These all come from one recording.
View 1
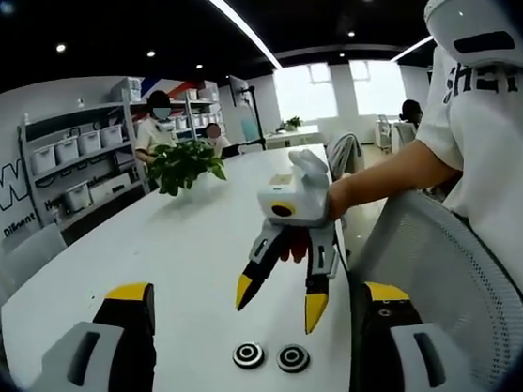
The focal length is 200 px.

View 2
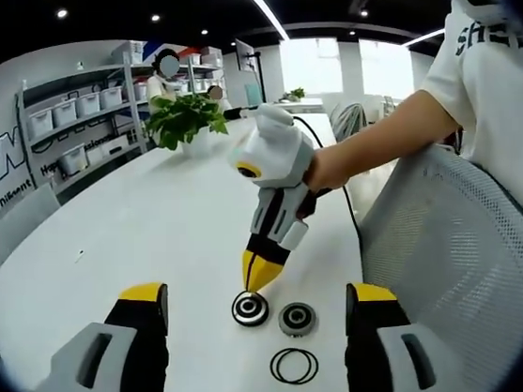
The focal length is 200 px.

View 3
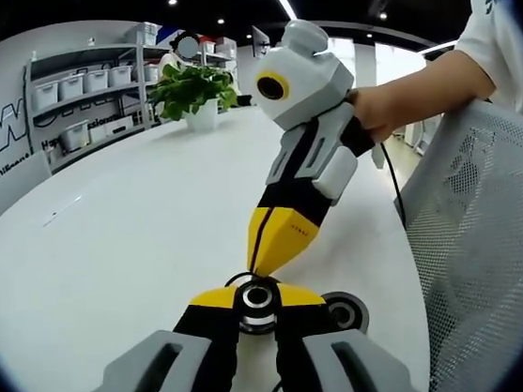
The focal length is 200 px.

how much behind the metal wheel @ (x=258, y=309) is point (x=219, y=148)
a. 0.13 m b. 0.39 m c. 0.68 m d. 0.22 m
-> b.
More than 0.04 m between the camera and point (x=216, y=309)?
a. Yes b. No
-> a.
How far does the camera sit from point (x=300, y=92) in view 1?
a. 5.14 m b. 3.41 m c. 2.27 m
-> a.
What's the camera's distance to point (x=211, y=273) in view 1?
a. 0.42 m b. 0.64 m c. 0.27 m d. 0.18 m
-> a.
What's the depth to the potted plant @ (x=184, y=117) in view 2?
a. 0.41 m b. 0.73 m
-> b.
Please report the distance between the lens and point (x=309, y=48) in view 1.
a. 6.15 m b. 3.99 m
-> b.
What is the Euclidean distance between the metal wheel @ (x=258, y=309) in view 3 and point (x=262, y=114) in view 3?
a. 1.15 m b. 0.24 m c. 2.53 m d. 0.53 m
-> a.
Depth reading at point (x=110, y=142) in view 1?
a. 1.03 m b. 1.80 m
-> b.
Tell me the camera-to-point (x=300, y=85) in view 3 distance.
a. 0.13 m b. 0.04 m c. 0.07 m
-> a.
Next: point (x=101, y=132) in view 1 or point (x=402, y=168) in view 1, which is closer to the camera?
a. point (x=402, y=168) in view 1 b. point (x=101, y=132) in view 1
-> a.
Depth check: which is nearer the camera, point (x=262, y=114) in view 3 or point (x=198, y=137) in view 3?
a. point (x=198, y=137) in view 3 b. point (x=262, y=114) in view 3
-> a.
